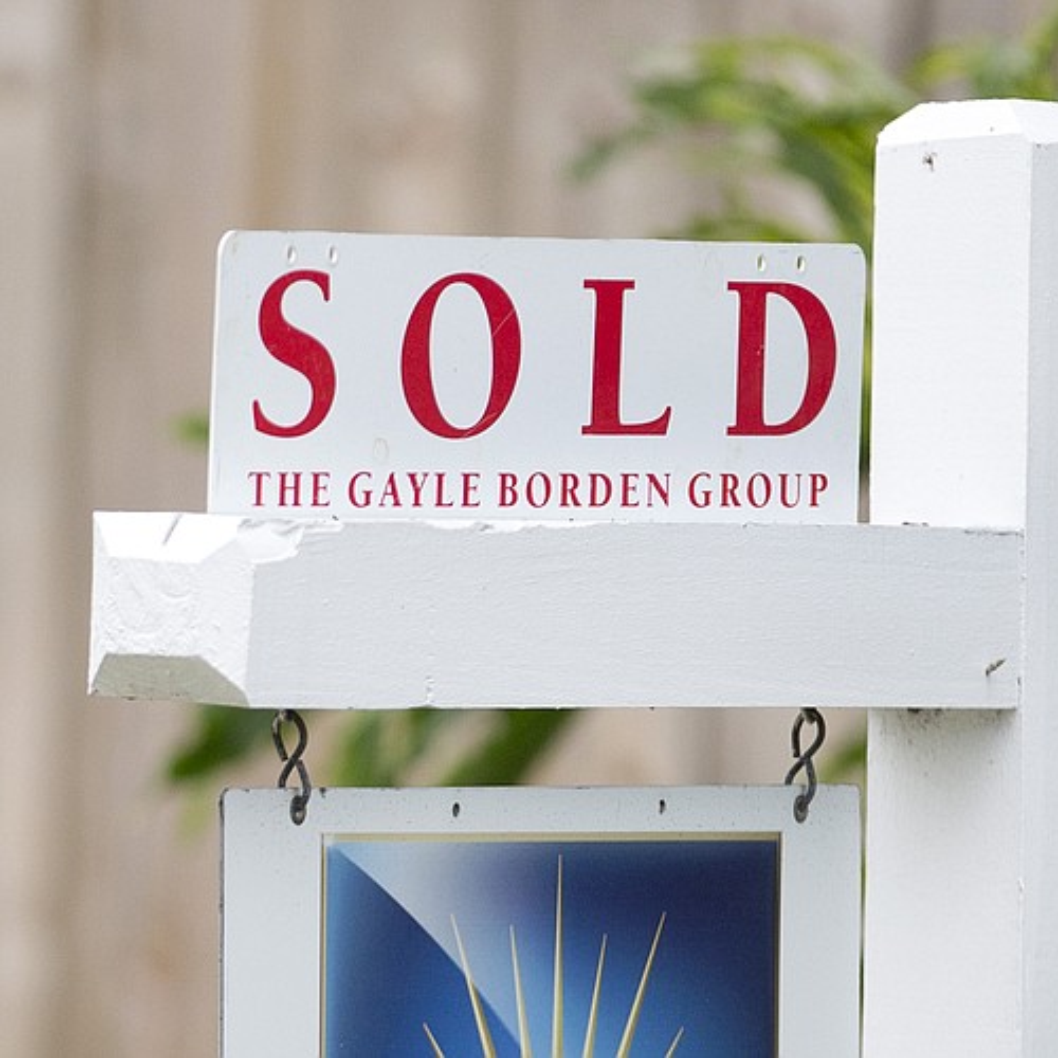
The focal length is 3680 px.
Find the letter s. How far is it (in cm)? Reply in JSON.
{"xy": [295, 354], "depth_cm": 183.9}
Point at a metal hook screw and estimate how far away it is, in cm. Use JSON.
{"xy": [293, 762], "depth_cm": 185.1}
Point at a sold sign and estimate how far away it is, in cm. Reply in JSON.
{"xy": [538, 377], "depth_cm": 186.6}
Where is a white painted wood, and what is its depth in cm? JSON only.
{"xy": [682, 597], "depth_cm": 183.7}
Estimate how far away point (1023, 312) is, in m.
1.897
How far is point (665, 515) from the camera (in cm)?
187.5
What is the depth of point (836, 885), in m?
1.918
